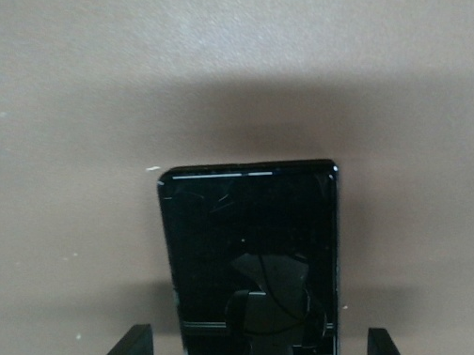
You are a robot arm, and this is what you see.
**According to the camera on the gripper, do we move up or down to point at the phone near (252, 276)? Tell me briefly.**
Up, in its own frame.

